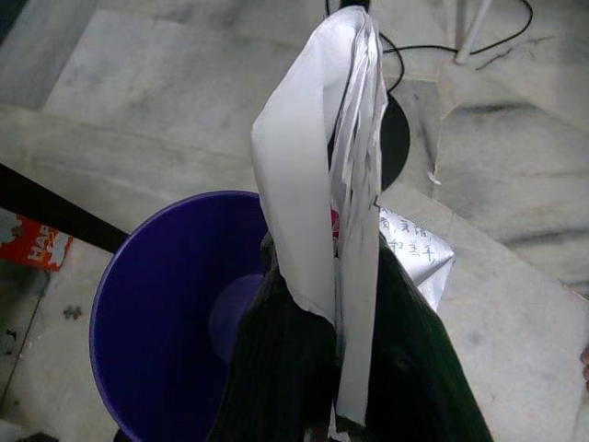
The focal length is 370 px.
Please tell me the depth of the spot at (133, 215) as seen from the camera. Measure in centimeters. Approximately 70.9 centimeters.
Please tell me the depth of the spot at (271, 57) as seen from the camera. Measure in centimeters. Approximately 80.6 centimeters.
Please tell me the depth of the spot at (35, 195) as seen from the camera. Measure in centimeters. Approximately 39.4 centimeters.
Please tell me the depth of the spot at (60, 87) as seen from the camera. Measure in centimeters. Approximately 80.3 centimeters.
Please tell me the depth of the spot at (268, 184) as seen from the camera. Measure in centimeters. Approximately 6.4 centimeters.
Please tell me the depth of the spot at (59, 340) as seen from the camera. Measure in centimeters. Approximately 65.2 centimeters.
